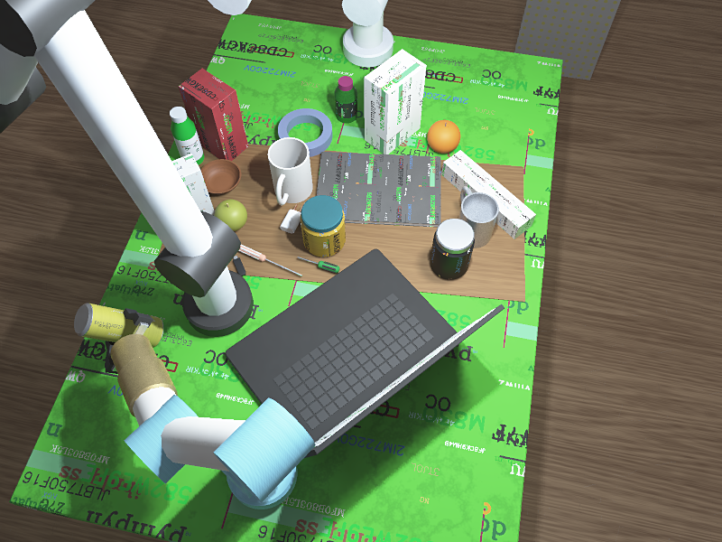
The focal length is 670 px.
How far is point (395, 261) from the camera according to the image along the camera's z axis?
1.267m

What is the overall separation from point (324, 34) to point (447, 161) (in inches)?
19.20

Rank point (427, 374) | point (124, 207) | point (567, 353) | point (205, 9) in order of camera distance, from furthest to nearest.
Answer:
point (205, 9) → point (124, 207) → point (567, 353) → point (427, 374)

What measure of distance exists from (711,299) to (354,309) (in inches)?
51.93

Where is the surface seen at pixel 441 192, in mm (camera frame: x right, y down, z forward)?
(161, -156, 1346)

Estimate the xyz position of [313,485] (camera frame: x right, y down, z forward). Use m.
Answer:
(-0.075, 0.338, 1.065)

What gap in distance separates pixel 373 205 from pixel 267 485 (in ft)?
2.228

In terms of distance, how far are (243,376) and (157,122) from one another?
1494mm

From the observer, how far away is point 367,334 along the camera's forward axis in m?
1.179

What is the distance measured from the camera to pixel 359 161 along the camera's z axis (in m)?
1.374

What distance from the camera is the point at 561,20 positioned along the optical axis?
7.397ft

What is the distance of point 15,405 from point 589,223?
5.818 feet

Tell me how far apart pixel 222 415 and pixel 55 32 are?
654mm

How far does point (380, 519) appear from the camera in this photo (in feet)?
3.408

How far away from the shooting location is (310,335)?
1.179 metres

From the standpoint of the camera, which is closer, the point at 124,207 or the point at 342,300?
the point at 342,300

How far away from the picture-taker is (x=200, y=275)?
3.337 ft

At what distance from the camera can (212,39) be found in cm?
256.7

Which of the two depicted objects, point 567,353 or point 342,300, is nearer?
point 342,300

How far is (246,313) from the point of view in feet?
3.891

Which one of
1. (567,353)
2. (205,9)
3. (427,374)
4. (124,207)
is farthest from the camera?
(205,9)

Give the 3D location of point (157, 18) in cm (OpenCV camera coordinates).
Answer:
(-79.2, -98.2, 262.7)

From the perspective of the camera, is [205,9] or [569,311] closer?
[569,311]
